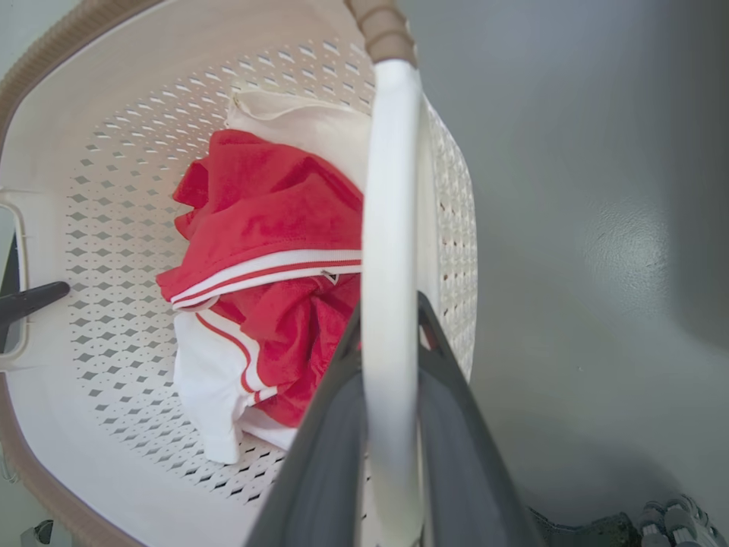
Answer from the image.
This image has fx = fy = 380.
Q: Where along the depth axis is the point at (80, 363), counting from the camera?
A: 249 mm
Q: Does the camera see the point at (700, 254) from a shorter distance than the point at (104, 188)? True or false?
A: true
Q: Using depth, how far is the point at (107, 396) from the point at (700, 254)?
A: 393 mm
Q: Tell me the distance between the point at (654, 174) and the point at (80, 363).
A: 389 mm
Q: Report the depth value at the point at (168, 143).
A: 266 mm
